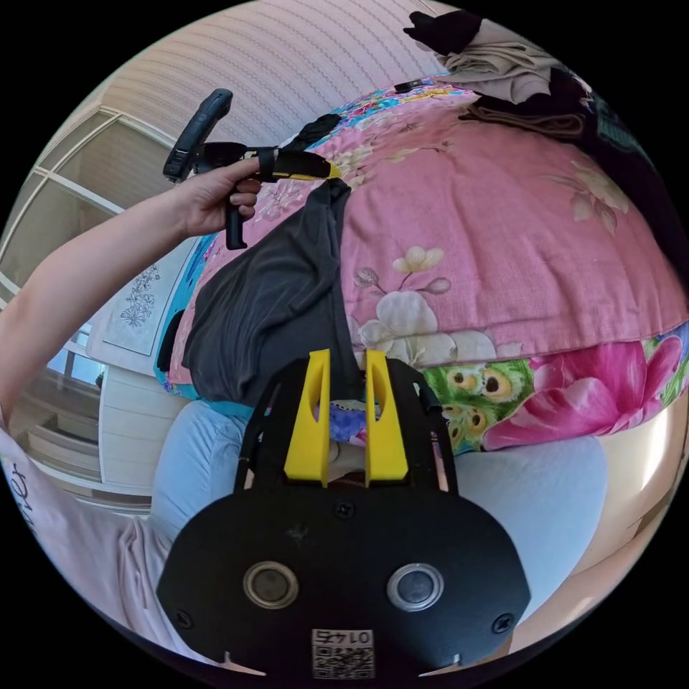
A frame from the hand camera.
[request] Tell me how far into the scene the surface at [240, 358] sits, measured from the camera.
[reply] Approximately 27.2 cm.
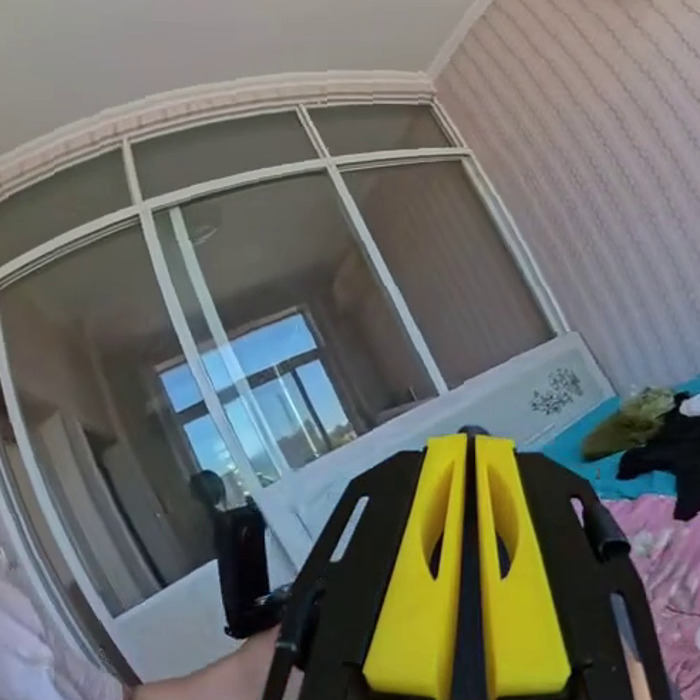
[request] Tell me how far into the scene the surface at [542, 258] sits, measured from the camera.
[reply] Approximately 223.5 cm.
